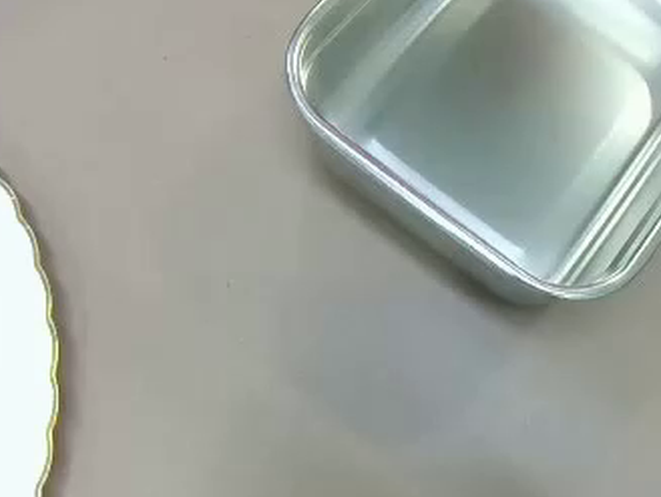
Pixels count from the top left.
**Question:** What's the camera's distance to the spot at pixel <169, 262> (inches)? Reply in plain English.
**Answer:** Maybe 10.1 inches.

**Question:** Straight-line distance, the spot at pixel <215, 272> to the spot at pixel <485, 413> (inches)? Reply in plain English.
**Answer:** Looks like 4.2 inches.

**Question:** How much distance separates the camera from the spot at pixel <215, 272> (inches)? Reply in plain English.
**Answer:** Depth: 10.1 inches.

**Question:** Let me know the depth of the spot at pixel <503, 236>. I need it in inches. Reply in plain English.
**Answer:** Estimated at 10.2 inches.

